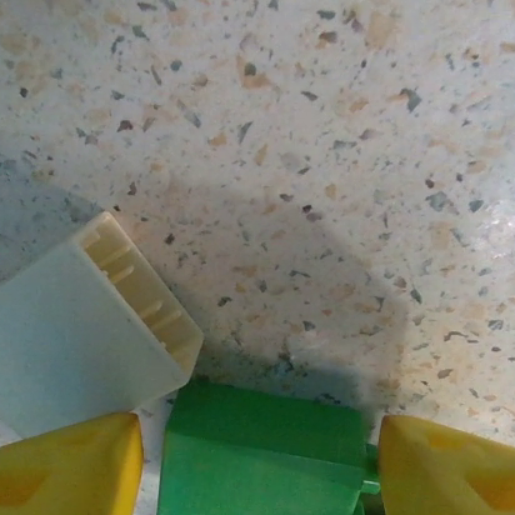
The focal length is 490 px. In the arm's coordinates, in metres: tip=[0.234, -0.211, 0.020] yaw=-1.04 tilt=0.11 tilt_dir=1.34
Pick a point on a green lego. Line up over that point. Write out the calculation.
Green lego: at (266, 474)
Going straight down, the gripper lands at: (257, 440)
Gap right in the image ≈ 0.002 m
Gap up in the image ≈ -0.007 m
Image right, in the arm's axes = (cos(yaw), sin(yaw)) = (cos(-1.04), sin(-1.04)) = (0.506, -0.862)
Image up, in the arm's axes = (-sin(yaw), cos(yaw)) = (0.862, 0.506)
Move = gap right × image right + gap up × image up = 0.002 × (0.506, -0.862) + (-0.007) × (0.862, 0.506) = (-0.005, -0.005) m
Target = tip + move = (0.234, -0.211) + (-0.005, -0.005) = (0.229, -0.216) m
Length of the move = √((-0.005)² + (-0.005)²) = 0.007 m
Lined up before the move (within 0.02 m)? 0.007 < 0.02, so yes
